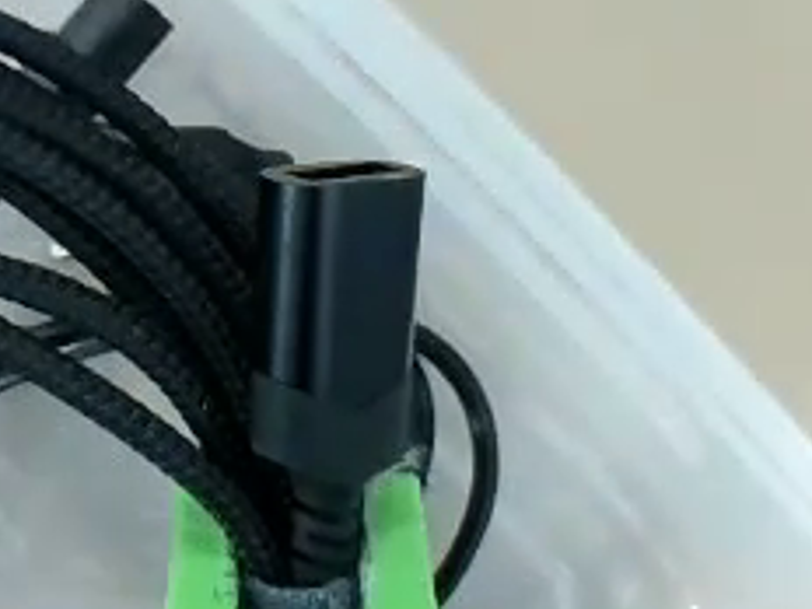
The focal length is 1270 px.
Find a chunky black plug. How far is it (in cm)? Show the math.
Position in the image: (344, 229)
Opposite edges: (257, 368), (411, 373)
Apparent size = sqrt((411 - 257)^2 + (373 - 368)^2) = 154 px
Physical size ≈ 1.7 cm
Distance = focal length * physical size / apparent size = 1270 * 1.7 / 154 = 14.0 cm
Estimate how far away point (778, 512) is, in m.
0.190
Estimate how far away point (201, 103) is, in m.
0.303
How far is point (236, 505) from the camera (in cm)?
14.0
